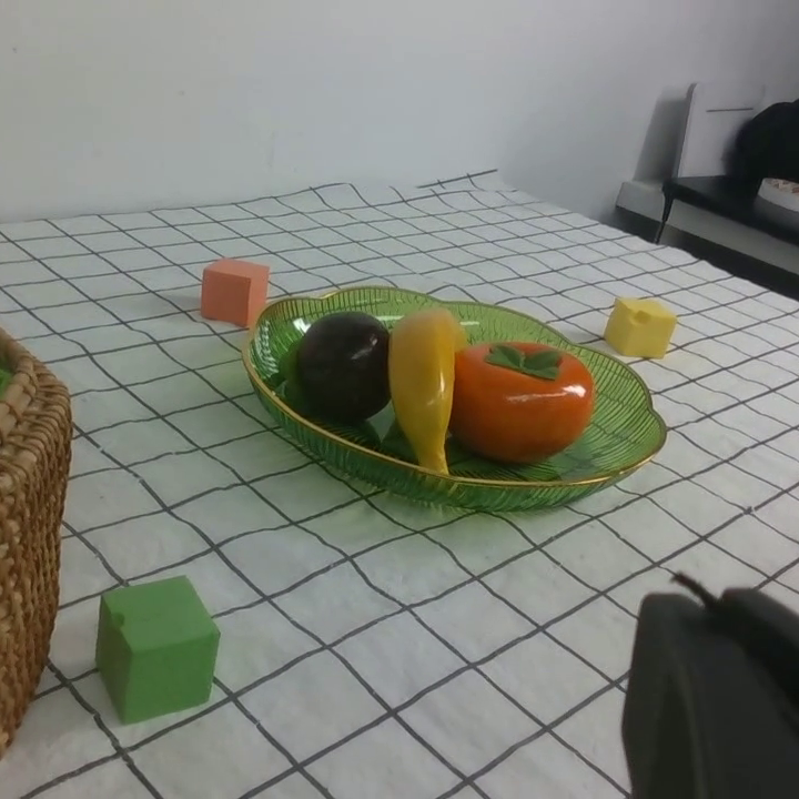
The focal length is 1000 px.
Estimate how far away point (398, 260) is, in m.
0.920
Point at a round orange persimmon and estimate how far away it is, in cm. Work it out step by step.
Position in the image: (521, 414)
Edges: (517, 463), (528, 342)
Size in pixels = √((528 - 517)² + (463 - 342)²) = 121 px
Actual size ≈ 6.8 cm
Depth = focal length · actual size / size in pixels = 1000 · 6.8 / 121 = 56.2 cm
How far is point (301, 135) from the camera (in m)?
1.020
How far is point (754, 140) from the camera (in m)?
1.524
